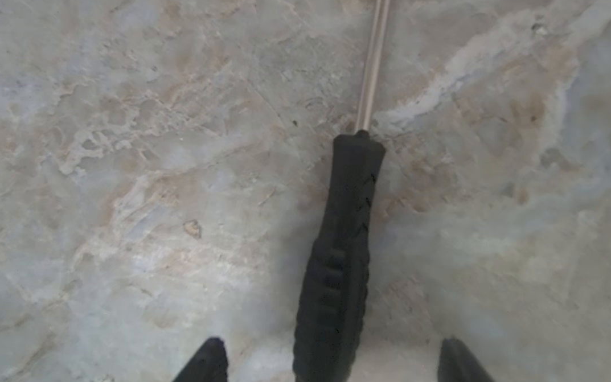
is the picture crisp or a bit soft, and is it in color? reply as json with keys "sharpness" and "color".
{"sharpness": "a bit soft", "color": true}
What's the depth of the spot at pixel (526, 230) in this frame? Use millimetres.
111
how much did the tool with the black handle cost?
can't tell from the photo
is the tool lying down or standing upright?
it's lying flat on the marbled surface.
